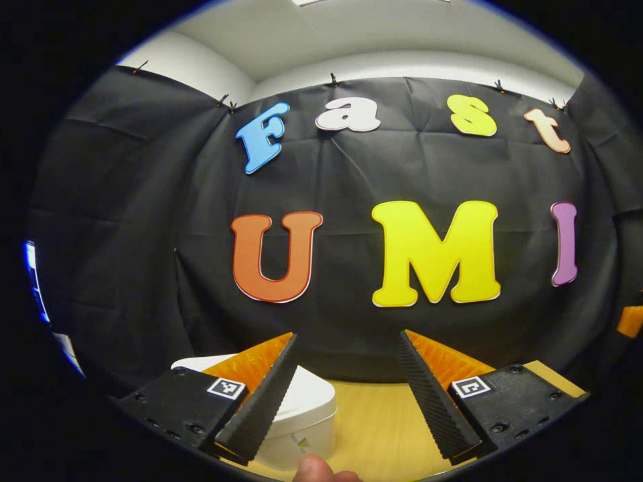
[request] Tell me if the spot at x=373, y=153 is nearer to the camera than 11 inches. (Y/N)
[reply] N
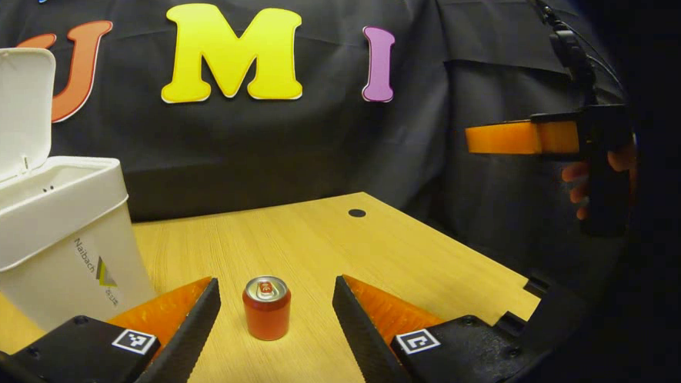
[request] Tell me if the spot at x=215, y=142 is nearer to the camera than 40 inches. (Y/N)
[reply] Y
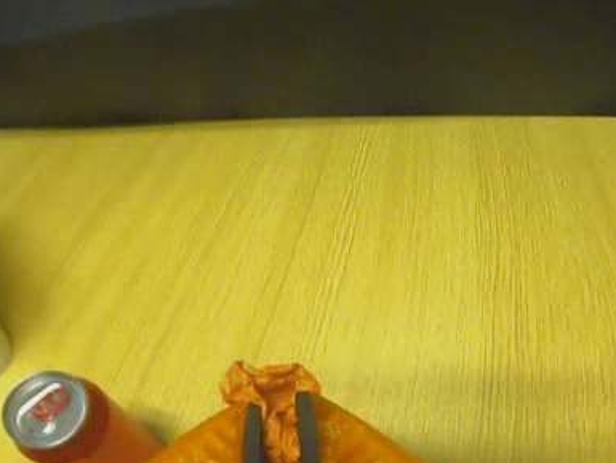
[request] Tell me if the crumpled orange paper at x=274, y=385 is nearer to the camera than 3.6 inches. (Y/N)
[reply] N
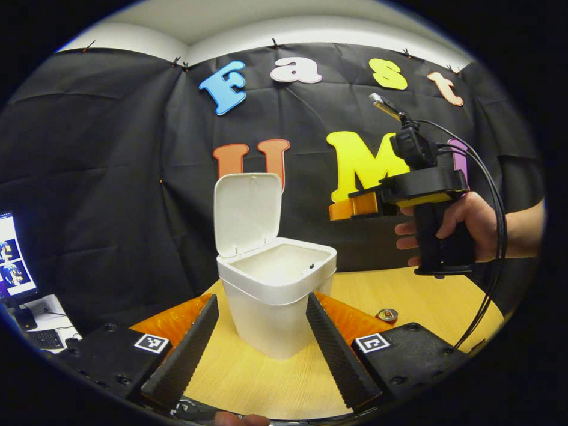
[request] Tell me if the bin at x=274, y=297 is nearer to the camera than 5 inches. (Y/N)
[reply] N
